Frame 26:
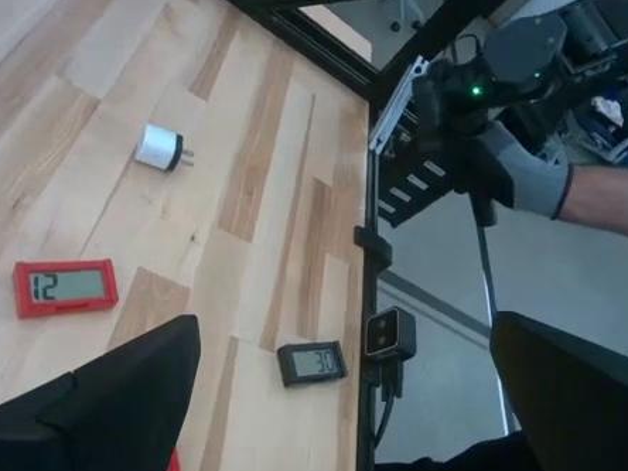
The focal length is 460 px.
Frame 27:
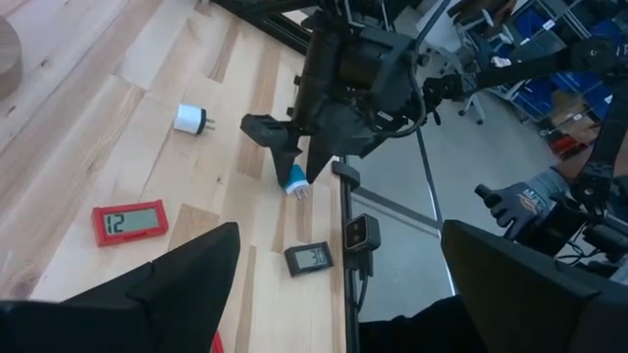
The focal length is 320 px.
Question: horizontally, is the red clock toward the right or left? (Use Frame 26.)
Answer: left

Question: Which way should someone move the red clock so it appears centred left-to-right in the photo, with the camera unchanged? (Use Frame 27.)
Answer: right

